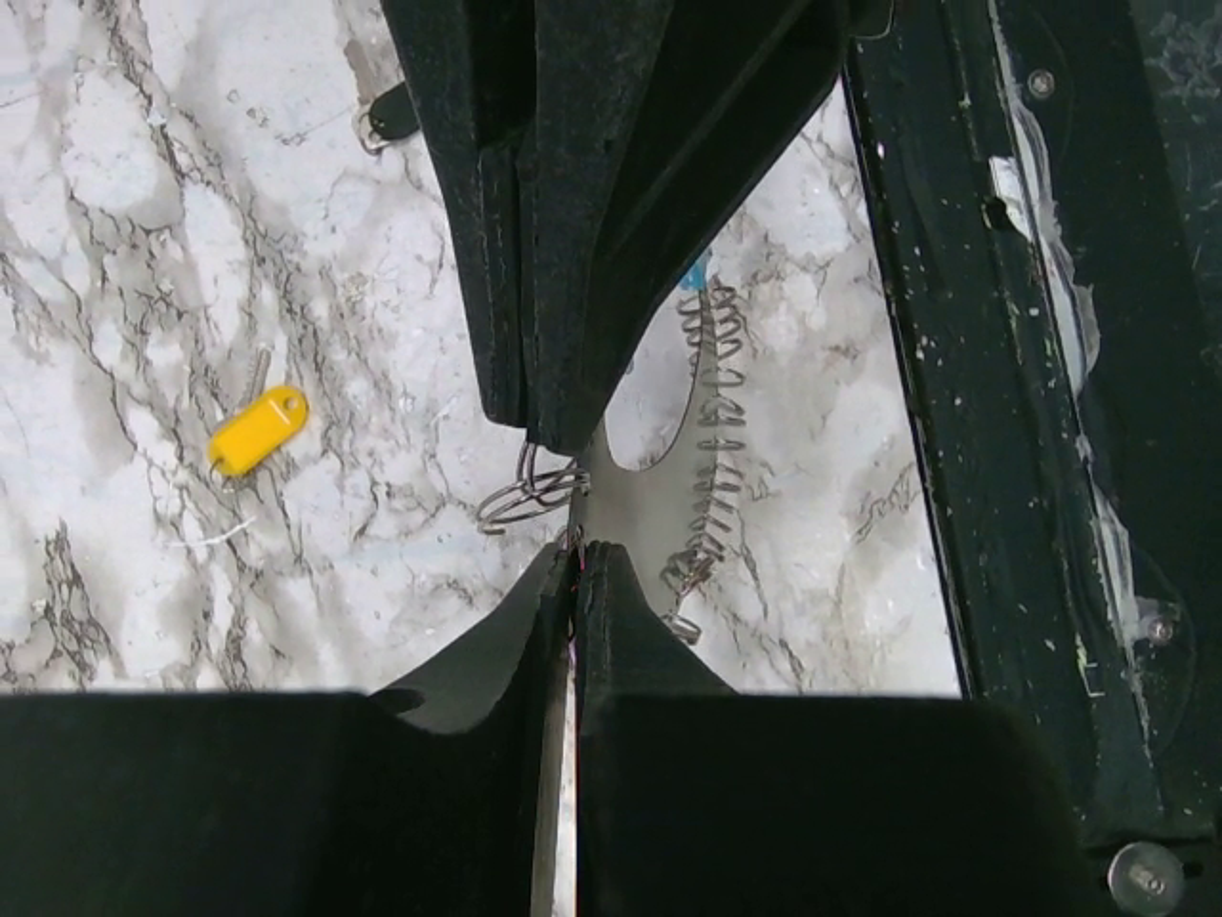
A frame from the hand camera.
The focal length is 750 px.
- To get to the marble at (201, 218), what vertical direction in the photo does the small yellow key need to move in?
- up
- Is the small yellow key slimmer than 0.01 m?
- no
